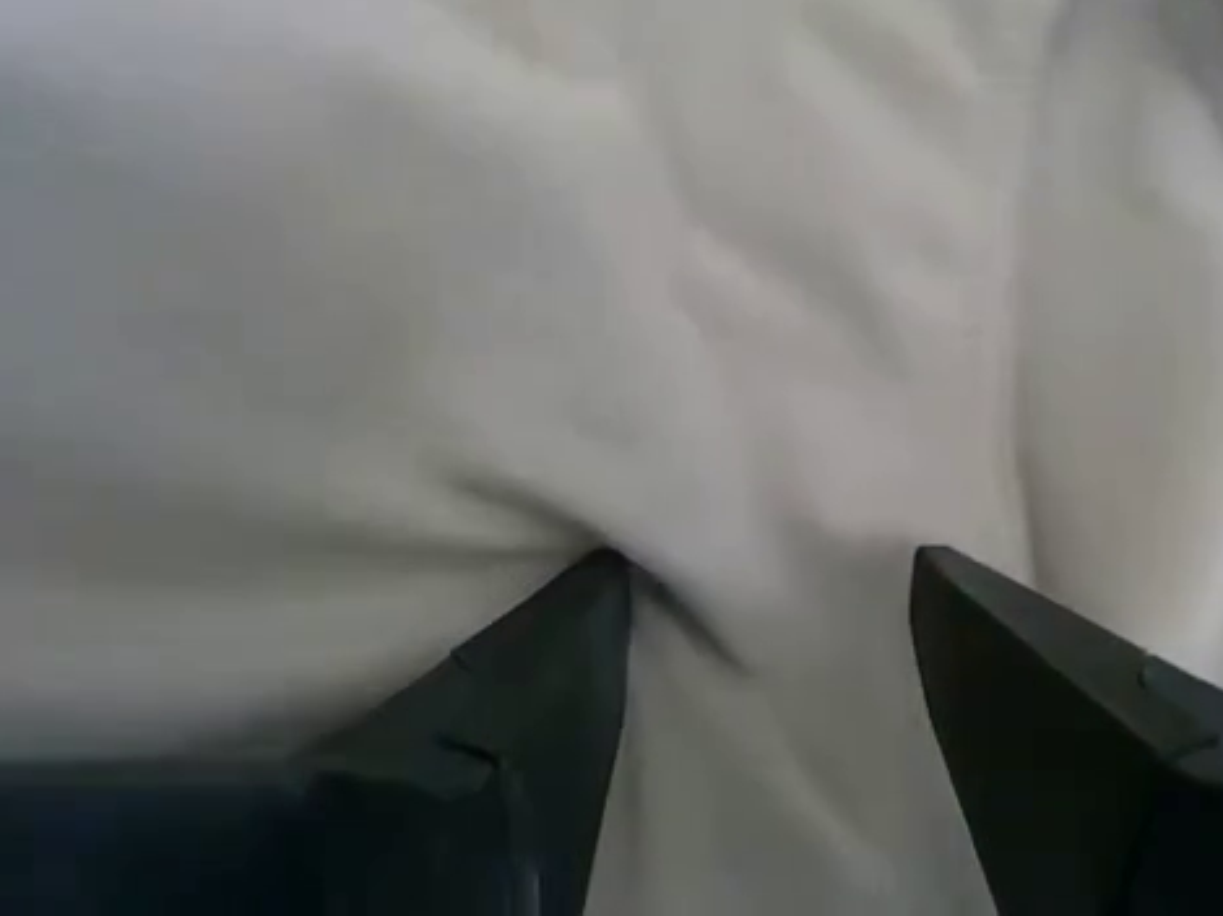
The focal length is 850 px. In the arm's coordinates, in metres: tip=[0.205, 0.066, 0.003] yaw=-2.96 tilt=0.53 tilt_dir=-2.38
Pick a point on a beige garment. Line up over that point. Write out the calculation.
Beige garment: at (753, 532)
Going straight down, the gripper lands at: (759, 585)
Gap right in the picture: about -0.001 m
Gap up in the picture: about 0.007 m
Picture right, in the arm's axes = (cos(yaw), sin(yaw)) = (cos(-2.96), sin(-2.96)) = (-0.984, -0.181)
Picture up, in the arm's axes = (-sin(yaw), cos(yaw)) = (0.181, -0.984)
Move = gap right * picture right + gap up * picture up = -0.001 * (-0.984, -0.181) + 0.007 * (0.181, -0.984) = (0.002, -0.007) m
Goal = tip + move = (0.205, 0.066) + (0.002, -0.007) = (0.207, 0.059) m
Length of the move = sqrt(0.002^2 + (-0.007)^2) = 0.007 m
Lined up before the move (within 0.02 m)? 0.007 < 0.02, so yes
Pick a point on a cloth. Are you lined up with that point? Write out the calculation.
Cloth: at (763, 592)
Going straight down, the gripper lands at: (759, 585)
Gap right in the picture: about 0.001 m
Gap up in the picture: about -0.001 m
Picture right, in the arm's axes = (cos(yaw), sin(yaw)) = (cos(-2.96), sin(-2.96)) = (-0.984, -0.181)
Picture up, in the arm's axes = (-sin(yaw), cos(yaw)) = (0.181, -0.984)
Move = gap right * picture right + gap up * picture up = 0.001 * (-0.984, -0.181) + (-0.001) * (0.181, -0.984) = (-0.001, 0.001) m
Goal = tip + move = (0.205, 0.066) + (-0.001, 0.001) = (0.204, 0.067) m
Length of the move = sqrt((-0.001)^2 + 0.001^2) = 0.001 m
Lined up (within 0.02 m)? 0.001 < 0.02, so yes
